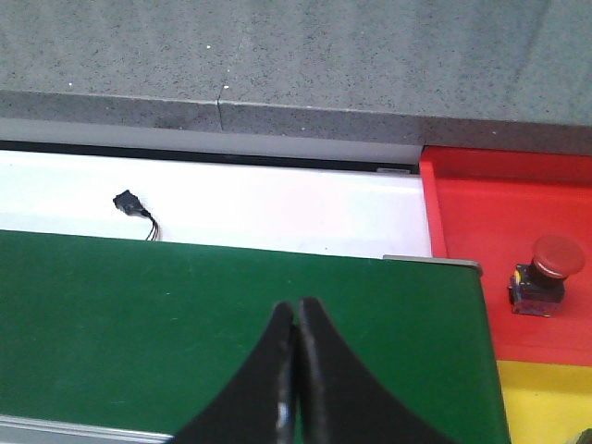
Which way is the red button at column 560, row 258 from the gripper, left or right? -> right
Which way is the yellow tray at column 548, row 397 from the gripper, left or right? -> right
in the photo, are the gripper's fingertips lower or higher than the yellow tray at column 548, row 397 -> higher
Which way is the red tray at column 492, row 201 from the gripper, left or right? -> right
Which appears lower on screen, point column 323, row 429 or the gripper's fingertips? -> point column 323, row 429
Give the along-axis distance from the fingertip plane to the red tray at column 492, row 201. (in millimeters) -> 365 millimeters
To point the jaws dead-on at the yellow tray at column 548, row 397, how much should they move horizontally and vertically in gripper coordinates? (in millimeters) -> right 197 millimeters / down 190 millimeters
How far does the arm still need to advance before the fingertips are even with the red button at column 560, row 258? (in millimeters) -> 220 millimeters
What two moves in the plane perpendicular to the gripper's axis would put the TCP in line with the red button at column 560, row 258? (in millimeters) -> right 207 millimeters / down 88 millimeters
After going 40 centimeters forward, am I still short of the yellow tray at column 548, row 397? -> no
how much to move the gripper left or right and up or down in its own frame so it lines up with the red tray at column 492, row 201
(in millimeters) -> right 215 millimeters / down 92 millimeters
